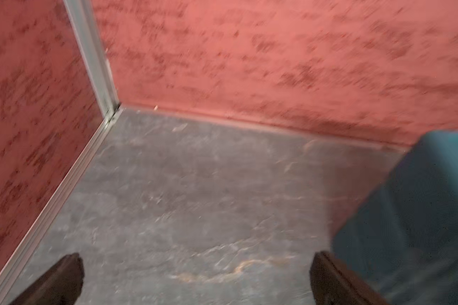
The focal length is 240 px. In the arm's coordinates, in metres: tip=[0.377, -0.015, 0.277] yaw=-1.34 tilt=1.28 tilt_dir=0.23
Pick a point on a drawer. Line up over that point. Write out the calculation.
Drawer: pixel (447, 213)
Where the gripper would land: below the picture
Gap right in the picture ≈ 0.197 m
Gap up in the picture ≈ 0.059 m
Picture right, in the arm's axes = (cos(yaw), sin(yaw)) = (cos(-1.34), sin(-1.34)) = (0.229, -0.973)
Picture up, in the arm's axes = (-sin(yaw), cos(yaw)) = (0.973, 0.229)
Move = gap right × picture right + gap up × picture up = 0.197 × (0.229, -0.973) + 0.059 × (0.973, 0.229) = (0.103, -0.178) m
Goal = tip + move = (0.377, -0.015) + (0.103, -0.178) = (0.480, -0.193) m
Length of the move = √(0.103² + (-0.178)²) = 0.206 m
Lined up before moving (within 0.02 m)? 0.206 ≥ 0.02, so no
